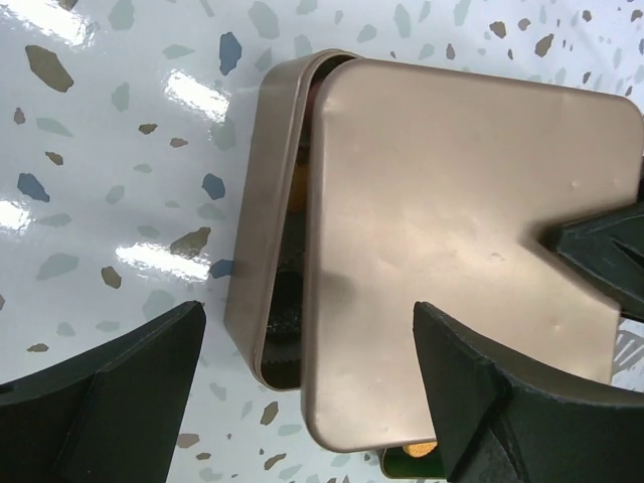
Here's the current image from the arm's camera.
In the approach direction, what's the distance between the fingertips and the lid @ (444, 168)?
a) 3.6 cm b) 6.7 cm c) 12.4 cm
b) 6.7 cm
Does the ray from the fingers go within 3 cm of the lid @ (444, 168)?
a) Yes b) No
b) No
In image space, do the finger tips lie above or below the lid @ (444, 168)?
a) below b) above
a) below
